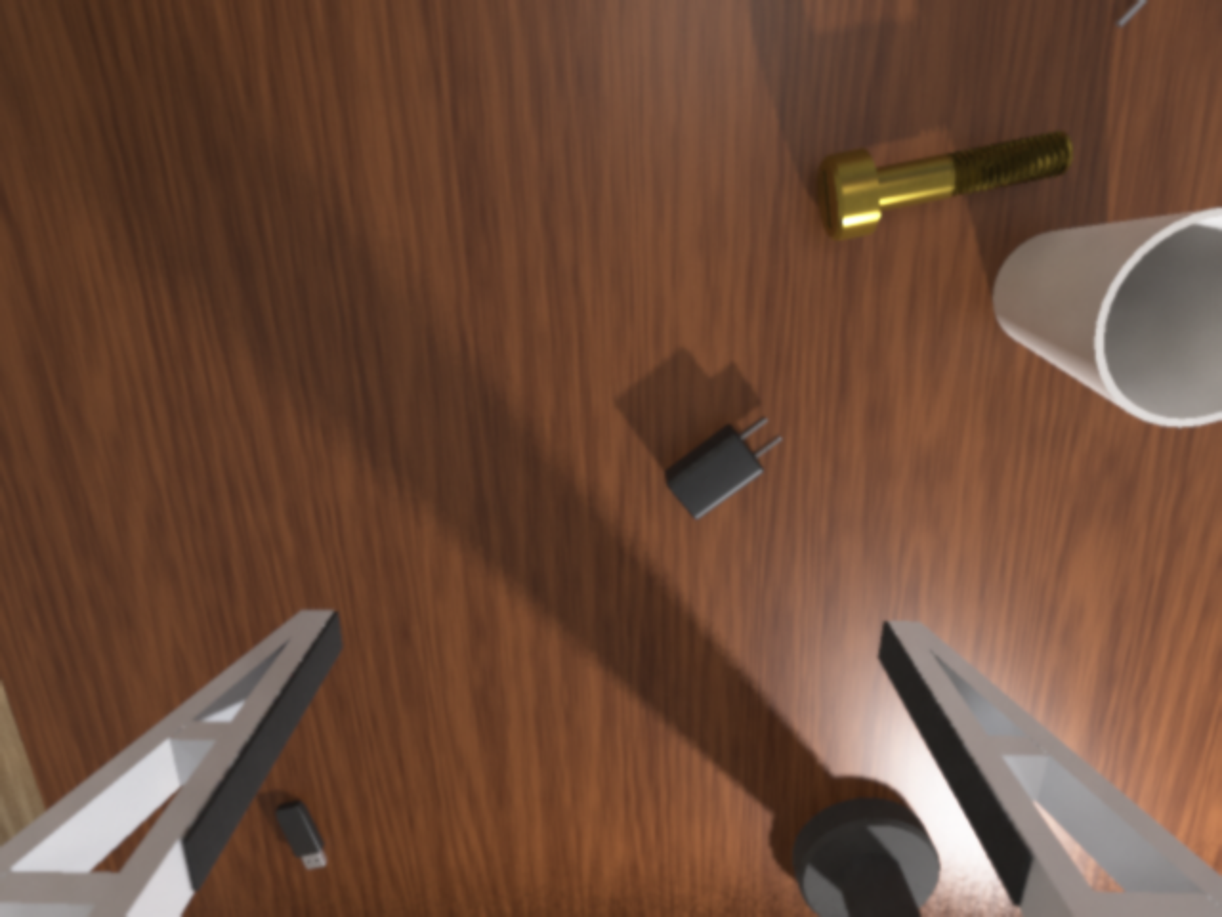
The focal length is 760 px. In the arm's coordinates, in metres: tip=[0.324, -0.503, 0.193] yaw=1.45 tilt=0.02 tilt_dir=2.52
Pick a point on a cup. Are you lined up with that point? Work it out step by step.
Cup: at (1144, 316)
Going straight down, the gripper lands at: (610, 324)
Error right in the image ≈ 0.246 m
Error up in the image ≈ 0.013 m
Image right, in the arm's axes = (cos(yaw), sin(yaw)) = (cos(1.45), sin(1.45)) = (0.121, 0.993)
Image up, in the arm's axes = (-sin(yaw), cos(yaw)) = (-0.993, 0.121)
Move = error right * image right + error up * image up = 0.246 * (0.121, 0.993) + 0.013 * (-0.993, 0.121) = (0.017, 0.246) m
Target = tip + move = (0.324, -0.503) + (0.017, 0.246) = (0.341, -0.257) m
Length of the move = sqrt(0.017^2 + 0.246^2) = 0.247 m
Lined up (within 0.02 m)? 0.247 >= 0.02, so no
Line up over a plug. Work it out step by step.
Plug: at (716, 469)
Going straight down, the gripper lands at: (610, 324)
Error right in the image ≈ 0.055 m
Error up in the image ≈ -0.069 m
Image right, in the arm's axes = (cos(yaw), sin(yaw)) = (cos(1.45), sin(1.45)) = (0.121, 0.993)
Image up, in the arm's axes = (-sin(yaw), cos(yaw)) = (-0.993, 0.121)
Move = error right * image right + error up * image up = 0.055 * (0.121, 0.993) + (-0.069) * (-0.993, 0.121) = (0.075, 0.046) m
Target = tip + move = (0.324, -0.503) + (0.075, 0.046) = (0.399, -0.457) m
Length of the move = sqrt(0.075^2 + 0.046^2) = 0.088 m
Already lined up (within 0.02 m)? 0.088 >= 0.02, so no
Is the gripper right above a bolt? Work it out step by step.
Bolt: at (928, 178)
Going straight down, the gripper lands at: (610, 324)
Error right in the image ≈ 0.140 m
Error up in the image ≈ 0.070 m
Image right, in the arm's axes = (cos(yaw), sin(yaw)) = (cos(1.45), sin(1.45)) = (0.121, 0.993)
Image up, in the arm's axes = (-sin(yaw), cos(yaw)) = (-0.993, 0.121)
Move = error right * image right + error up * image up = 0.140 * (0.121, 0.993) + 0.070 * (-0.993, 0.121) = (-0.053, 0.147) m
Target = tip + move = (0.324, -0.503) + (-0.053, 0.147) = (0.271, -0.356) m
Length of the move = sqrt((-0.053)^2 + 0.147^2) = 0.156 m
Lined up (within 0.02 m)? 0.156 >= 0.02, so no
